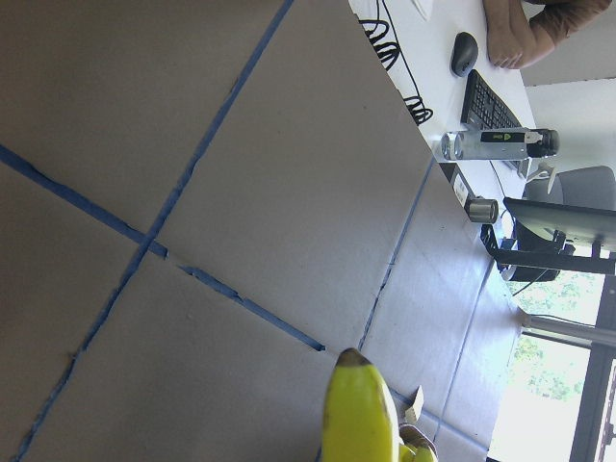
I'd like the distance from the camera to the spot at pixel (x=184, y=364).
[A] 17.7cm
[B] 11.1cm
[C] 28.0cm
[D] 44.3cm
D
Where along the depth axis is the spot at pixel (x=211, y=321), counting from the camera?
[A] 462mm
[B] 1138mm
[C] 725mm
A
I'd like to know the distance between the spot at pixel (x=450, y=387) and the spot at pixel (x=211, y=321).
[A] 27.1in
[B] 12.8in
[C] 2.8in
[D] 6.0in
A
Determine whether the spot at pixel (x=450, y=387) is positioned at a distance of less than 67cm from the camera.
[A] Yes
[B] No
B
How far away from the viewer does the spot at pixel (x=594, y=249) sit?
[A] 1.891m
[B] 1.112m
B
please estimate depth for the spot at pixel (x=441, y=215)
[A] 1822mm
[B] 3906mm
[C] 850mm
C
